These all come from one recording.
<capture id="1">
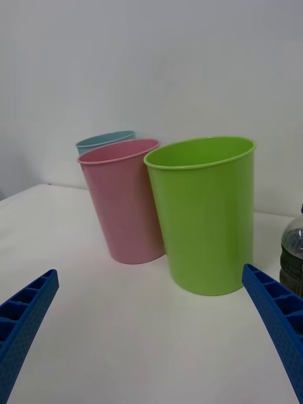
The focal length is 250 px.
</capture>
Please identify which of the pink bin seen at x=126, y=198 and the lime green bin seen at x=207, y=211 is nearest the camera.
From the camera's viewpoint, the closer of the pink bin seen at x=126, y=198 and the lime green bin seen at x=207, y=211 is the lime green bin.

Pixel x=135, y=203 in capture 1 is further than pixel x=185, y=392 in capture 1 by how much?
How much farther pixel x=135, y=203 in capture 1 is than pixel x=185, y=392 in capture 1 from the camera: 168 mm.

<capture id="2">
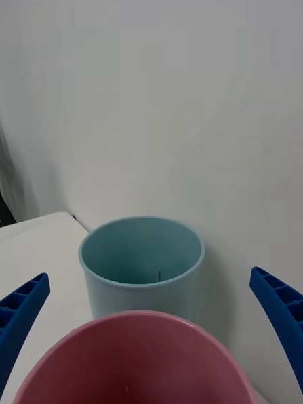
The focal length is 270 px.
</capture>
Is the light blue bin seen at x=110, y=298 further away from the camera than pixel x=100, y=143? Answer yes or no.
No

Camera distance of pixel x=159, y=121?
Pixel x=159, y=121 is at a depth of 412 mm.

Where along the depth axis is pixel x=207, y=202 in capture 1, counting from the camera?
Along the camera's viewing axis, pixel x=207, y=202 in capture 1 is 318 mm out.

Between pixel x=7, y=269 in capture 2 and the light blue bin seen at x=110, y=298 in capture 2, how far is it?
Pixel x=7, y=269 in capture 2 lies at a distance from the light blue bin seen at x=110, y=298 in capture 2 of about 480 mm.

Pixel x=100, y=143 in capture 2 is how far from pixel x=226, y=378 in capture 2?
The actual distance between pixel x=226, y=378 in capture 2 and pixel x=100, y=143 in capture 2 is close to 502 mm.

